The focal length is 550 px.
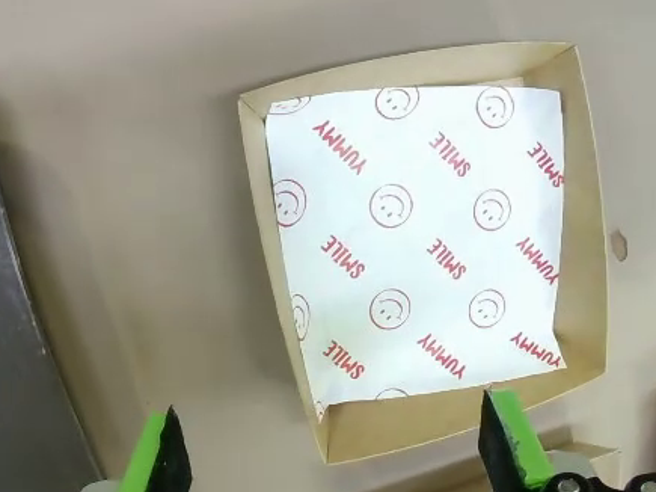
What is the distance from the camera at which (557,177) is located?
0.728 ft

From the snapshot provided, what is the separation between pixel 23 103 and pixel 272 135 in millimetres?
103

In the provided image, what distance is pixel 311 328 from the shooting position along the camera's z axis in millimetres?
223

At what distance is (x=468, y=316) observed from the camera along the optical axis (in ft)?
0.765

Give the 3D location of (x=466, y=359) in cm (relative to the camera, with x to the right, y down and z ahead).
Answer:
(6.2, 5.1, 23.7)

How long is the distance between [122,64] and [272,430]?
0.543 feet

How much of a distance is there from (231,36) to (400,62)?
0.066 meters

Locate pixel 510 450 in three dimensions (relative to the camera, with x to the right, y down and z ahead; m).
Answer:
(0.039, 0.044, 0.108)

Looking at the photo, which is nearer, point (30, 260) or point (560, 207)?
point (30, 260)

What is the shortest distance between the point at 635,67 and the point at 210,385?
0.245 m

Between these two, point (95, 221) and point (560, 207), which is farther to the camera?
point (560, 207)

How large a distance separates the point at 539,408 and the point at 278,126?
182 mm

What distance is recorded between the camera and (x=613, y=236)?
238 mm

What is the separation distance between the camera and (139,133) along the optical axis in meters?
0.200

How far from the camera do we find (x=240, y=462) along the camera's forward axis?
0.758 feet

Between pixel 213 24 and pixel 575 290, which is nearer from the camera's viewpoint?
pixel 213 24

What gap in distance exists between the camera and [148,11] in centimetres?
19.2

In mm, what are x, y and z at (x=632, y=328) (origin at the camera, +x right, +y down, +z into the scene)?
(157, 43, 250)

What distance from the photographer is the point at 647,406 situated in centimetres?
26.2

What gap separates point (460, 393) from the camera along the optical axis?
0.235 metres

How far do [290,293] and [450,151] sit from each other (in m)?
0.086
